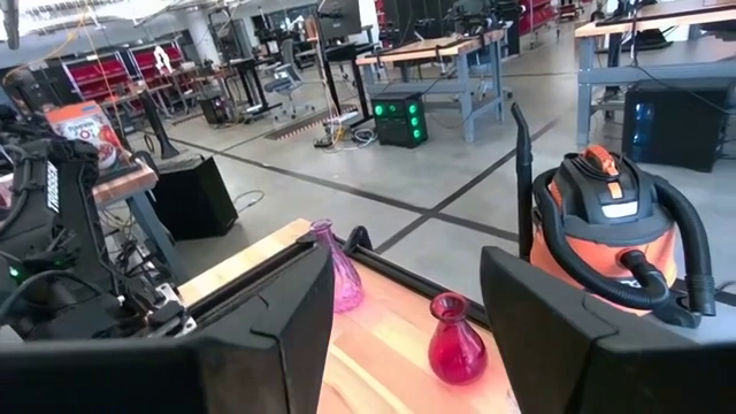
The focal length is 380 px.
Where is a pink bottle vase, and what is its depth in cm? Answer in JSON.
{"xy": [458, 357], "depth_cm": 42.4}
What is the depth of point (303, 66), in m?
5.84
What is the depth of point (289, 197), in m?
3.21
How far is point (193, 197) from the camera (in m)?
2.72
